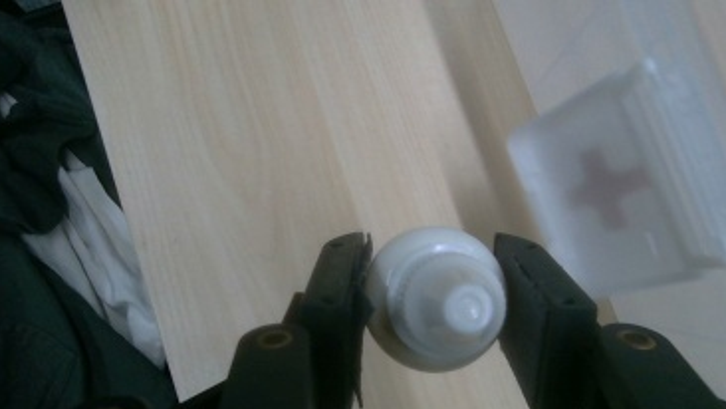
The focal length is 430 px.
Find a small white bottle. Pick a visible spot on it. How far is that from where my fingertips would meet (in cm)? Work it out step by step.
Where the fingertips would meet: pixel (422, 263), depth ≈ 11.2 cm
Small white bottle: pixel (435, 310), depth ≈ 7.7 cm
Forward = object depth − fingertip depth = 7.7 − 11.2 = -3.5 cm
Right of the fingertips ≈ 0.0 cm
Down from the fingertips ≈ 0.6 cm
Distance = √(forward² + right² + down²) = √((-3.5)² + 0.0² + 0.6²) = 3.6 cm
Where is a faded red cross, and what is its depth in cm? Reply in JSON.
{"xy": [604, 187], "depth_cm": 15.0}
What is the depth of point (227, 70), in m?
0.220
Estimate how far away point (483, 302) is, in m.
0.076
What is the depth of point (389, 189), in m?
0.216
